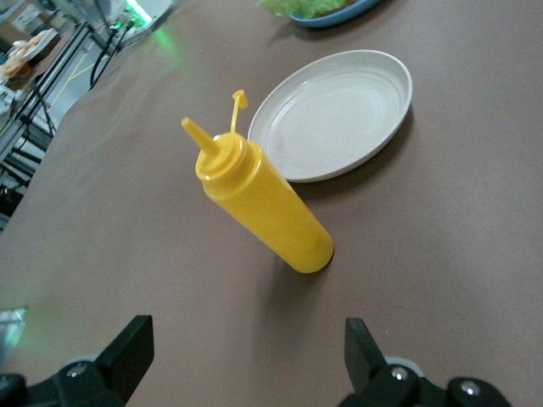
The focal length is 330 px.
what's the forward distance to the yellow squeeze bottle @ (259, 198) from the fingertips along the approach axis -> 5.6 cm
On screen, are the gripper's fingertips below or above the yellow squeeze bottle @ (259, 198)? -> Below
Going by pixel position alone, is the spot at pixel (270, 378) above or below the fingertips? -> Below
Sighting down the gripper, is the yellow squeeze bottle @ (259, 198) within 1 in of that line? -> Nope
